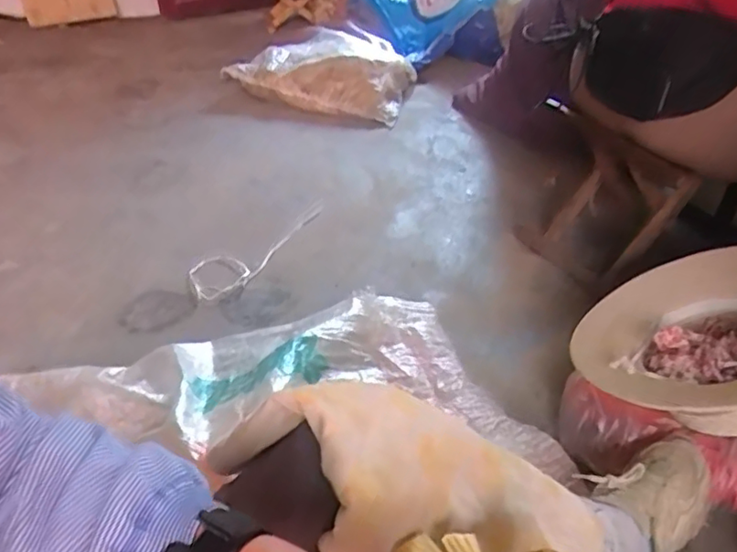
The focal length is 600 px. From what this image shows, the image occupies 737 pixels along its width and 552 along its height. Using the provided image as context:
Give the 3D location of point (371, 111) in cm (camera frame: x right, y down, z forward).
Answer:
(0.9, -46.0, 167.5)

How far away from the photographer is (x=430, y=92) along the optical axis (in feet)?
6.063

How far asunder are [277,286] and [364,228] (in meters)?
0.290

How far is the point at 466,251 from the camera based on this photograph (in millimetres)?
1186

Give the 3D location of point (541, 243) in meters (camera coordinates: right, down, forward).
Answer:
(0.344, -0.064, 1.192)

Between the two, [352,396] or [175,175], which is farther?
[175,175]

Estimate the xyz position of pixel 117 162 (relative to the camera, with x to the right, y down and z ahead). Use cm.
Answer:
(-59.8, -27.1, 143.3)

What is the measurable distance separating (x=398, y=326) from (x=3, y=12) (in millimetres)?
2202

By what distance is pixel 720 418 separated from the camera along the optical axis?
68.9 cm

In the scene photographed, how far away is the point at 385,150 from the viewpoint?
1.564m

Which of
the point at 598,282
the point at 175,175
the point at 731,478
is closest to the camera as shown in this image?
the point at 731,478

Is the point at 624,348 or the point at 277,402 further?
the point at 624,348

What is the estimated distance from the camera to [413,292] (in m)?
1.080

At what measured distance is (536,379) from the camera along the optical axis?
92.2cm

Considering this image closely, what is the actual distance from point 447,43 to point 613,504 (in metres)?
1.807

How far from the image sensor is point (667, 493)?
62.7 centimetres

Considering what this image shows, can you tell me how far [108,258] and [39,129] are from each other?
2.164 ft

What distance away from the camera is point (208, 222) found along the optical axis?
1.186 metres

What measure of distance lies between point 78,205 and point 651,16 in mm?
1111

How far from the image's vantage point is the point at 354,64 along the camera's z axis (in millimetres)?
1675

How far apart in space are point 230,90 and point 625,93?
121.6 centimetres

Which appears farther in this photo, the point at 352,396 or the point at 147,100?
the point at 147,100

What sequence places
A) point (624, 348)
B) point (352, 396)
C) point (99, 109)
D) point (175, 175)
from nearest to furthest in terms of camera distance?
point (352, 396) < point (624, 348) < point (175, 175) < point (99, 109)
